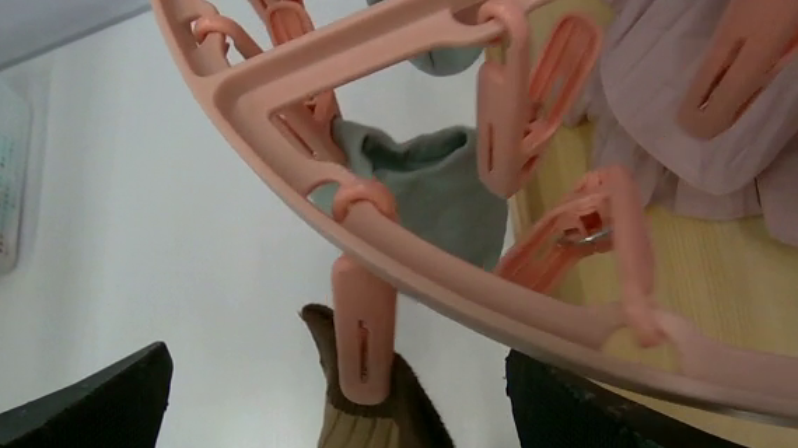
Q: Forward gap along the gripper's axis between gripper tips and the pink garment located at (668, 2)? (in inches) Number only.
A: 11.1
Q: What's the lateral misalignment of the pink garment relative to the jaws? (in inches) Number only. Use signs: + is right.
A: +8.4
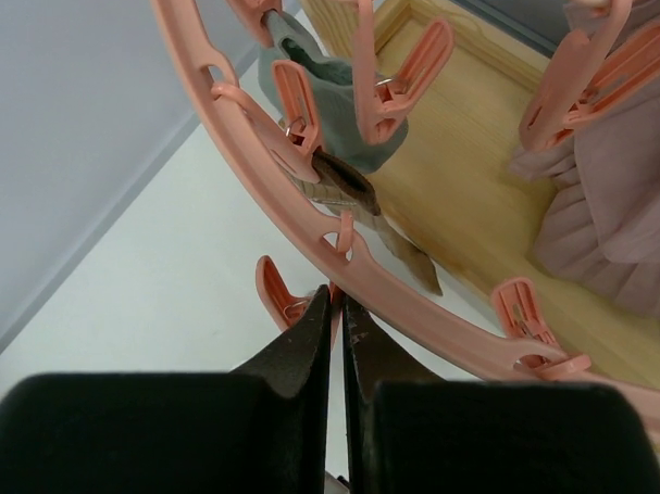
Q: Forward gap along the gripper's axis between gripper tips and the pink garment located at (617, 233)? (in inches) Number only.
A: 4.6
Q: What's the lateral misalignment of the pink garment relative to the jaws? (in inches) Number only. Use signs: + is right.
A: +7.9
